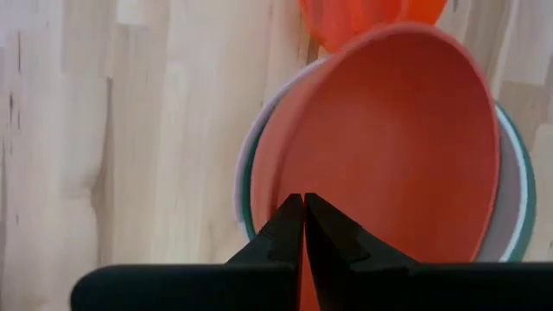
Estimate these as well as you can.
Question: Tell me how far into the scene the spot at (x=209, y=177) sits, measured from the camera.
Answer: 10.0 inches

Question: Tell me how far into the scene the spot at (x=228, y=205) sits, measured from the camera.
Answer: 10.2 inches

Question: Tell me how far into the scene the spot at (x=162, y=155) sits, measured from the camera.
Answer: 9.8 inches

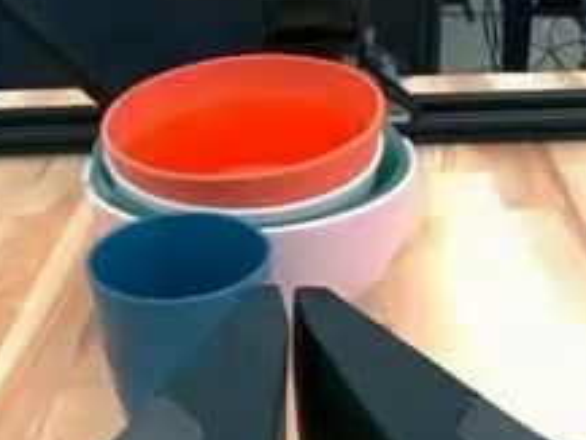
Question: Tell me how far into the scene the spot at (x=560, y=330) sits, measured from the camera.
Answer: 19.4 inches

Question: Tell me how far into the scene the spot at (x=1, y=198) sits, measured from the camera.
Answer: 26.3 inches

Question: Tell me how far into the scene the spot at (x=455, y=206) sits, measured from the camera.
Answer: 24.9 inches

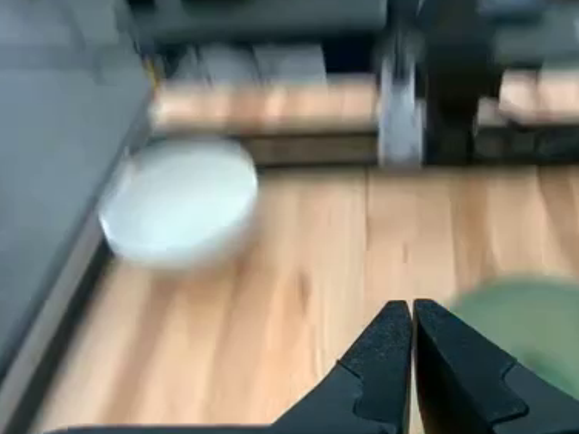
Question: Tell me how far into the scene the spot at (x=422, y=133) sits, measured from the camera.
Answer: 22.4 inches

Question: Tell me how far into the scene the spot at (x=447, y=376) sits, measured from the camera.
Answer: 2.8 inches

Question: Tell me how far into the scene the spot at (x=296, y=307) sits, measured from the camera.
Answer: 18.9 inches

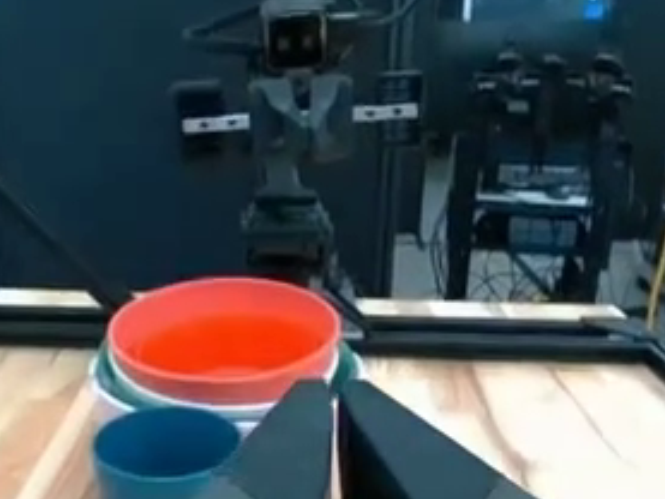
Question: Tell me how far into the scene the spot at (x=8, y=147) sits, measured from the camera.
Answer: 61.0 inches

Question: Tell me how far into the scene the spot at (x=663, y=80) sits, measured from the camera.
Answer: 153.1 inches

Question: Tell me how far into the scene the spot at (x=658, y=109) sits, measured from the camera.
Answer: 153.8 inches

